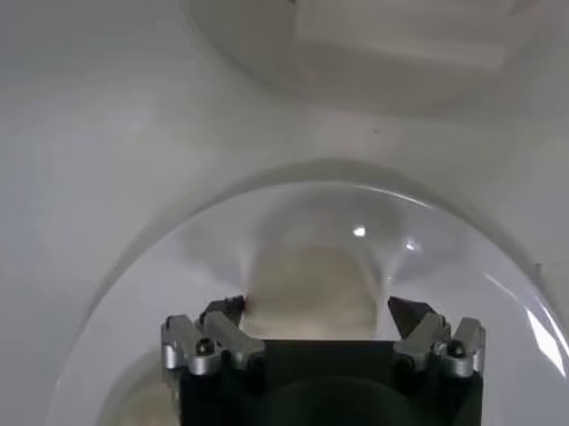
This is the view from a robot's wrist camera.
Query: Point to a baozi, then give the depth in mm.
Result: 313,271, 238 millimetres
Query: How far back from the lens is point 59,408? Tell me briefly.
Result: The camera is 217 millimetres from point 59,408.
